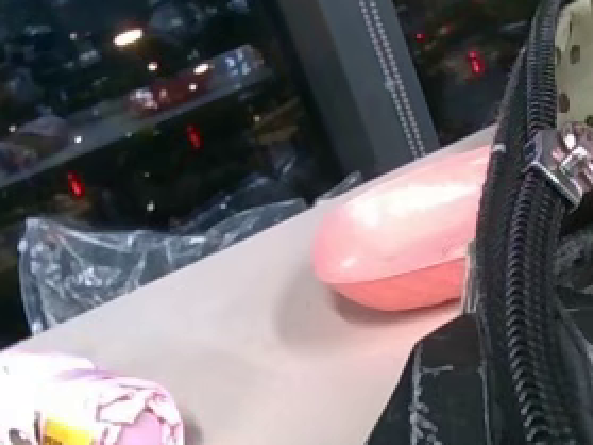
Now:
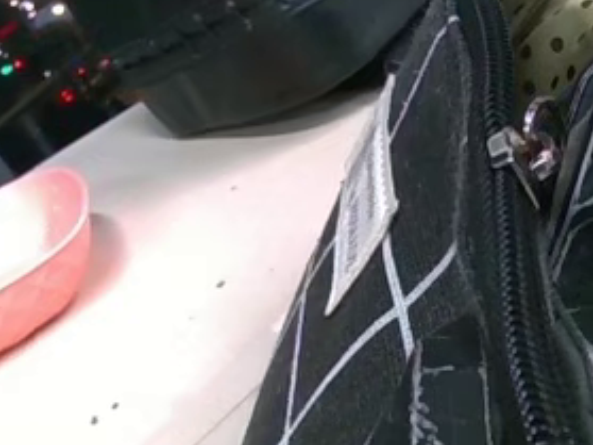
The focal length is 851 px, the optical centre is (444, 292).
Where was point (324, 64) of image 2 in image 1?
out of view
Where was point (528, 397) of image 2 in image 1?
on the gripper
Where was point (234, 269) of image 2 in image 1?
out of view
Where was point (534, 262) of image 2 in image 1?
on the gripper
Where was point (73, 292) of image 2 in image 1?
hidden
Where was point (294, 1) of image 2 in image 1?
out of view
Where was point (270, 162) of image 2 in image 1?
out of view
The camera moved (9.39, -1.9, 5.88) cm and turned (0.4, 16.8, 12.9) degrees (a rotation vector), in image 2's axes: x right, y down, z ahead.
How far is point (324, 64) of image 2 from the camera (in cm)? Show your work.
Match in image 1: out of view, so can't triangulate
Estimated depth ≈ 41.1 cm
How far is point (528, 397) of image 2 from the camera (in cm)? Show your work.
Match in image 1: it moves with the camera, so can't triangulate
Estimated depth ≈ 7.1 cm
